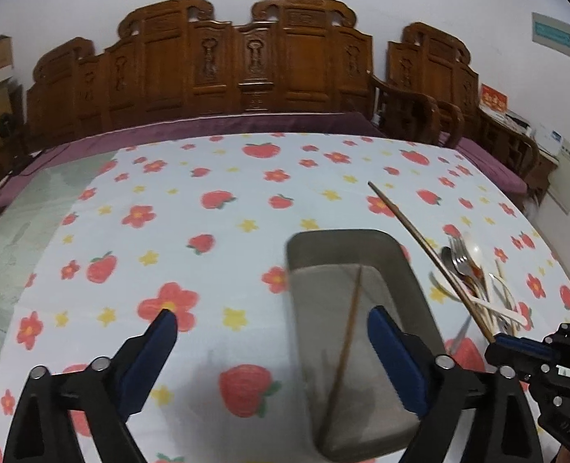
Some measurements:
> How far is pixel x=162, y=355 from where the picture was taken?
88 millimetres
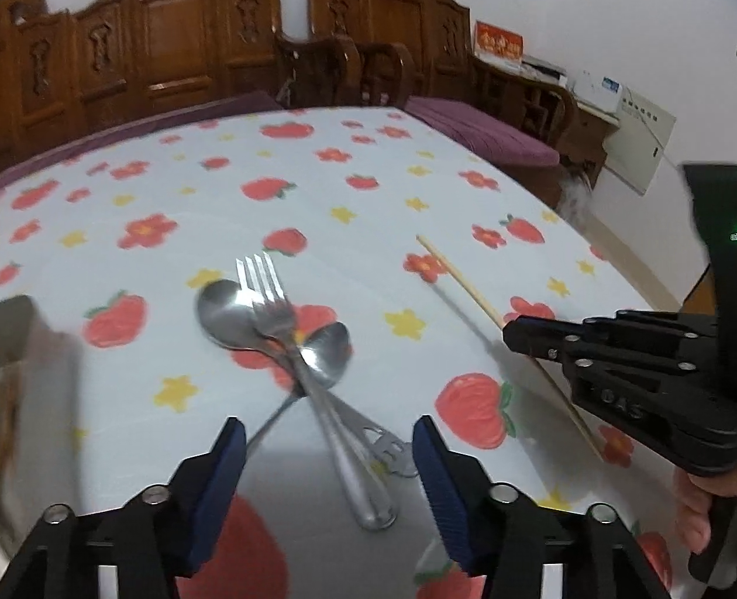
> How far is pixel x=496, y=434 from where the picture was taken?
186 millimetres
